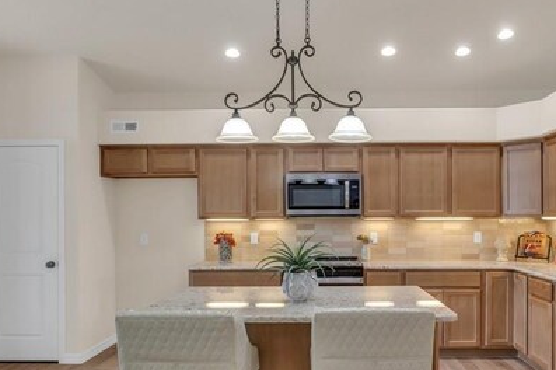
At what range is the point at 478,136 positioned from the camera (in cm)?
457

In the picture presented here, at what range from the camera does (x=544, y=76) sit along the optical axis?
4596 millimetres

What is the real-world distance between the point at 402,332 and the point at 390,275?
97.6 inches

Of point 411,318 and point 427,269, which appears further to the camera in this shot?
point 427,269

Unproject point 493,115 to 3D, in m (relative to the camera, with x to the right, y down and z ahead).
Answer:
(2.23, -0.71, 4.57)

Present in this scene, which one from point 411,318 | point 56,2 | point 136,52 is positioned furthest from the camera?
point 136,52

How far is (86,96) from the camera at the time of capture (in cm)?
474

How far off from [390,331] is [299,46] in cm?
309

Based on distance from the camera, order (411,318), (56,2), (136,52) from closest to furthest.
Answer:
(411,318)
(56,2)
(136,52)

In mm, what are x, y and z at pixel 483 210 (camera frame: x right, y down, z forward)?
(2150, 271, 4562)

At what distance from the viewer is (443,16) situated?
3751 millimetres

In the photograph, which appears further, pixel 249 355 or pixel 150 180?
pixel 150 180

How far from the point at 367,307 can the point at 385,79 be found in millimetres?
3302

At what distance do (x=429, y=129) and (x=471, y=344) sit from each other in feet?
7.16

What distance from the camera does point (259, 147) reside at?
4839mm

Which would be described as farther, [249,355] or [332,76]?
[332,76]

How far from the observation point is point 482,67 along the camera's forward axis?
450cm

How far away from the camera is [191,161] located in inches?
193

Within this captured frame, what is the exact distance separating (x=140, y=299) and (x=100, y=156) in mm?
1629

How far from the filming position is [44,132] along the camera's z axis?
4.58 m

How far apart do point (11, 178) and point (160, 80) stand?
68.0 inches

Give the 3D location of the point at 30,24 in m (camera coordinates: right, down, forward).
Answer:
(-2.06, -1.33, 4.11)

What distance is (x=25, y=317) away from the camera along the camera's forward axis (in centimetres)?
447
